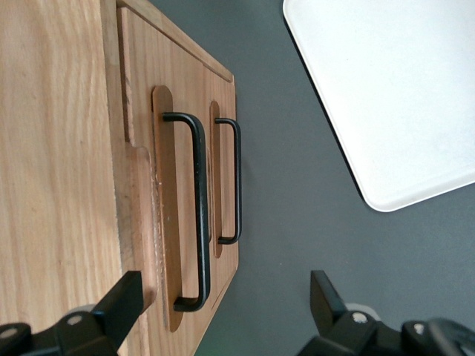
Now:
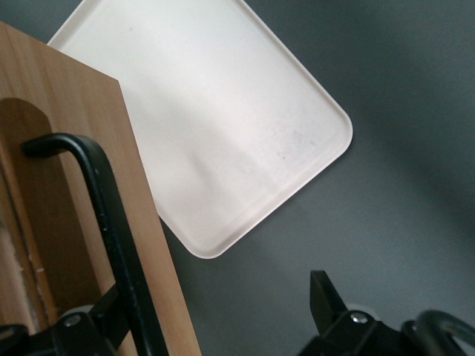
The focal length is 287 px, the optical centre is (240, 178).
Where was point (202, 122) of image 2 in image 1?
[417, 97]
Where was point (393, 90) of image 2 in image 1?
out of view
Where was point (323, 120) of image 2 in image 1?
out of view
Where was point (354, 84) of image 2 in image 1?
out of view
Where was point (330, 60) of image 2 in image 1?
out of view
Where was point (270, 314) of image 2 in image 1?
[410, 269]
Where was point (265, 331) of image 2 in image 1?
[400, 280]
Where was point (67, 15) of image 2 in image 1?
out of view
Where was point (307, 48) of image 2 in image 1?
out of view
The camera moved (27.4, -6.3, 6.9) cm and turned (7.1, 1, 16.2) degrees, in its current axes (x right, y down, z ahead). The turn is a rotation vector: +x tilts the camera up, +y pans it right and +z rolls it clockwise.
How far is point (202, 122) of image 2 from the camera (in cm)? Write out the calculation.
Match in image 1: (417, 97)
Lens distortion: small
With the camera's turn undone = (417, 97) rotated by (-7.1, -1, -16.2) degrees = (381, 92)
Shift in x = 381 - 202 = 179 px
Pixels from centre = 381 - 240 = 141 px
Depth = (focal length · move right - pixels from centre · move ahead) / shift = (287 · 27.4 - 141 · 6.9) / 179 = (7863.8 - 972.9) / 179 = 6890.9 / 179 = 38.5 cm
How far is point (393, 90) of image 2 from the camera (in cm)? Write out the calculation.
Match in image 1: out of view, so can't triangulate
Depth ≈ 33.7 cm
